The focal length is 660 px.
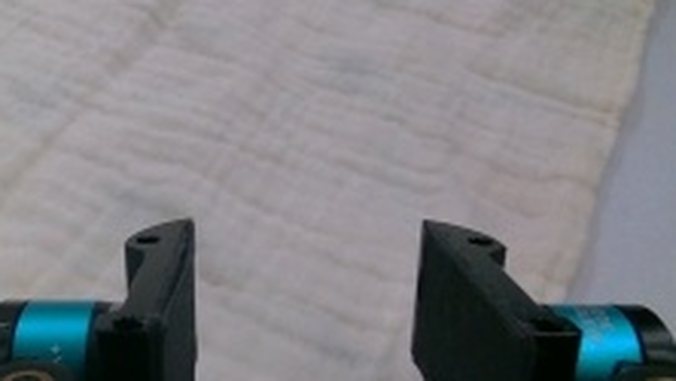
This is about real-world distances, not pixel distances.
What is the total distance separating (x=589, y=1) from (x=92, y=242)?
196mm

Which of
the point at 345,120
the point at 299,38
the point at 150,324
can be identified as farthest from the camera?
the point at 299,38

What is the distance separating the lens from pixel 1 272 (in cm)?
14.3

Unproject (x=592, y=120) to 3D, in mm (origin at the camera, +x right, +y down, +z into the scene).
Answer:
(75, -20, 213)

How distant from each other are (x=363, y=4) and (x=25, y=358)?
186 millimetres

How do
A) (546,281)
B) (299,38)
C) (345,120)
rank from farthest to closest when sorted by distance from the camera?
(299,38)
(345,120)
(546,281)

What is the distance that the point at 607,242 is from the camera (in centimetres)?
18.2

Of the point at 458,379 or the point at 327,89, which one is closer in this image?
the point at 458,379

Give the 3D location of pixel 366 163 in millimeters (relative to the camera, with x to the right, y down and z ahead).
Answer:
(7, -7, 185)

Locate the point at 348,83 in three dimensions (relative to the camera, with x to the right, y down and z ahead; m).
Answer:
(0.002, -0.032, 0.206)

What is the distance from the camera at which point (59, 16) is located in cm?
20.6

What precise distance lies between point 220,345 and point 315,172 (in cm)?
5.8

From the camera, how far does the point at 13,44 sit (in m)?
0.194

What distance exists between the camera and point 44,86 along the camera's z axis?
0.604 feet

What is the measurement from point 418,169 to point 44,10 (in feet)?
0.421

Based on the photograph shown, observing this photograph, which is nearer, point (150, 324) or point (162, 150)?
point (150, 324)

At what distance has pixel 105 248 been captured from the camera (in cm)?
15.3

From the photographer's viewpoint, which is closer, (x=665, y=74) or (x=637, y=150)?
(x=637, y=150)

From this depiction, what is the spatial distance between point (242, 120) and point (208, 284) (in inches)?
2.21

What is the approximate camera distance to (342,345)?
5.81 inches

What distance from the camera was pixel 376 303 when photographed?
0.156 m

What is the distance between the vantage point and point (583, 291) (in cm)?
17.0

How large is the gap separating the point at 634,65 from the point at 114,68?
168 millimetres
